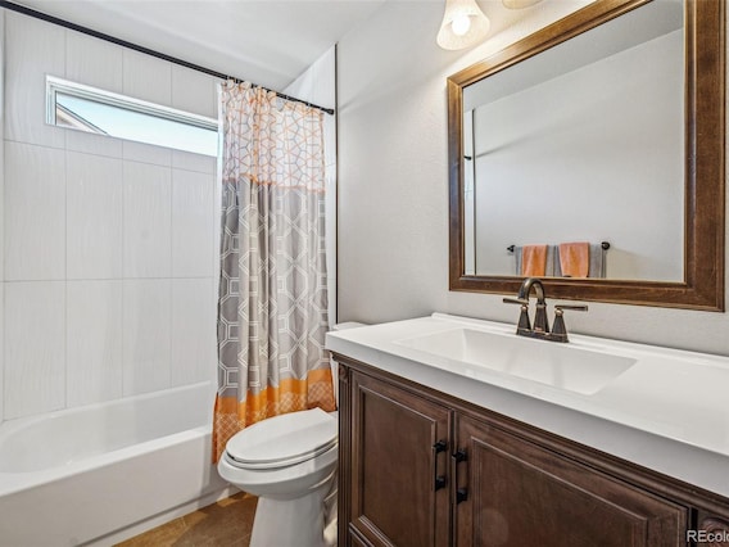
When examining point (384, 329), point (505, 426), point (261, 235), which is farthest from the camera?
point (261, 235)

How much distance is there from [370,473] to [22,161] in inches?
90.0

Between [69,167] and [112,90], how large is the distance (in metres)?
0.51

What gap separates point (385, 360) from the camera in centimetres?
99

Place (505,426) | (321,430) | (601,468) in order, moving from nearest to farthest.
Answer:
(601,468) < (505,426) < (321,430)

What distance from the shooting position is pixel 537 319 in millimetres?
1123

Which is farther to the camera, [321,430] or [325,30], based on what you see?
[325,30]

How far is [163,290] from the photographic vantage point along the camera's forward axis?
2.27 meters

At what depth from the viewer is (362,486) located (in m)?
1.12

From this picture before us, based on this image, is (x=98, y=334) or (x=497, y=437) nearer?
(x=497, y=437)

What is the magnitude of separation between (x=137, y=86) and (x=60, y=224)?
93 centimetres

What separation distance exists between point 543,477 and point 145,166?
250 cm

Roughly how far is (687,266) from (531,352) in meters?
0.44

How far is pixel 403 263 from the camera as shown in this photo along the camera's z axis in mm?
1732

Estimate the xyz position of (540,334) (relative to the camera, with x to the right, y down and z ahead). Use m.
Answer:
(0.54, 0.19, 1.10)

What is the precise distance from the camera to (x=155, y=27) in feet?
6.33

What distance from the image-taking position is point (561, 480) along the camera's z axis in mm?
654

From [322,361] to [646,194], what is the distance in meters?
1.64

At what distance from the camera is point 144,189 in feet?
7.18

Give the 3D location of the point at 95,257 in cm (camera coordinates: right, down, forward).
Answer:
(-157, -9, 205)

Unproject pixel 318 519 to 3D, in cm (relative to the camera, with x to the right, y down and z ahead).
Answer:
(-19, 100, 144)

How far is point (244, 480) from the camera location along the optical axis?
50.2 inches

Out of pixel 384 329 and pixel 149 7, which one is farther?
pixel 149 7
